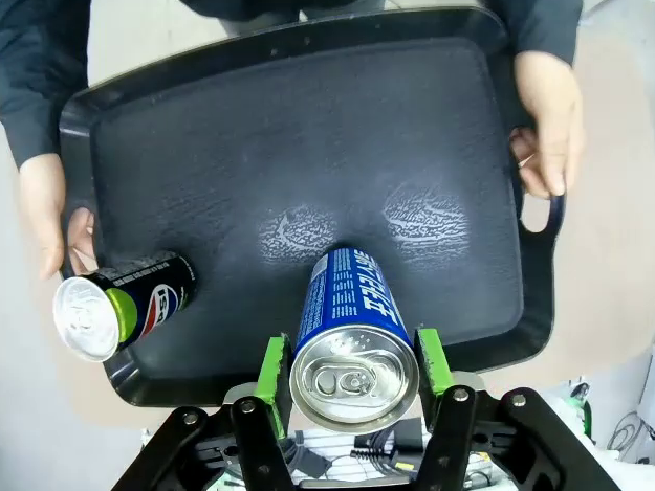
[request] Can you see whether the point at <81, 379> or the point at <449, 448> is farther from the camera?
[reply] point at <81, 379>
[request] Depth reading at the point at <635, 292> (metres)? Digits only.
[reply] 0.519
[request] Say which is nearer to the lens: the point at <247, 334> or the point at <579, 239>.
[reply] point at <247, 334>
[request] Which would the camera see as farther away: the point at <265, 261> or the point at <524, 174>?
[reply] point at <265, 261>
